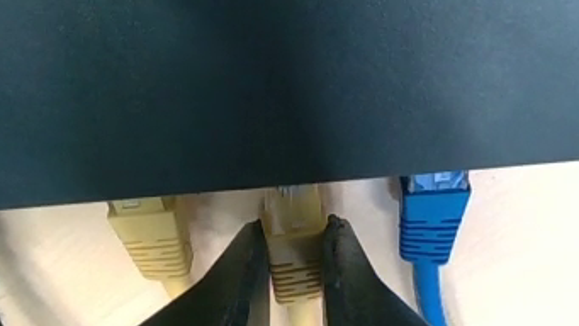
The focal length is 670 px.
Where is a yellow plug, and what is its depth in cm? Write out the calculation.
Pixel: (151, 226)
Edges: (127, 252), (189, 241)
Apparent size = sqrt((189 - 127)**2 + (252 - 241)**2) = 63 px
Real size ~ 1.3 cm
Depth = focal length * real size / apparent size = 670 * 1.3 / 63 = 13.8 cm
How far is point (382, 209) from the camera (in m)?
0.154
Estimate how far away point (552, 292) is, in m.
0.174
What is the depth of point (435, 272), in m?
0.153
